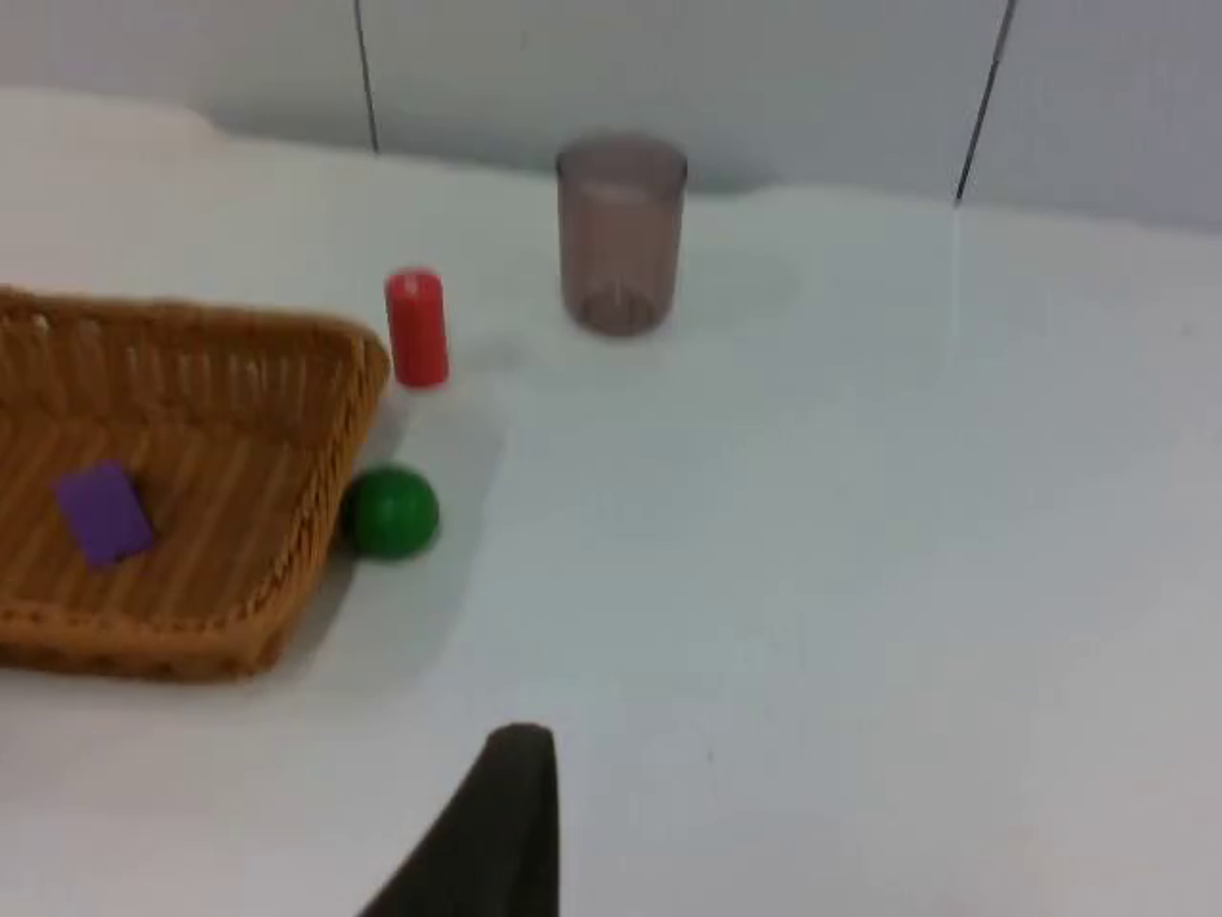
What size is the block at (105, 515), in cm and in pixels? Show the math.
Physical size ≈ 4.3 cm
Opposite edges: (86, 468), (122, 558)
Apparent size = √((122 - 86)² + (558 - 468)²) = 97 px
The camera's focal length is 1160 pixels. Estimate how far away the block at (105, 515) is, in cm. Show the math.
Distance = focal length · physical size / apparent size = 1160 · 4.3 / 97 = 51.4 cm
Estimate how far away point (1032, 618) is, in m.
0.52
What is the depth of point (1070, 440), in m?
0.60
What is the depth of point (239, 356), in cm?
56.4
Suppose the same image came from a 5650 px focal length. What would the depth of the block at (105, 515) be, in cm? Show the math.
Distance = focal length · physical size / apparent size = 5650 · 4.3 / 97 = 250.5 cm
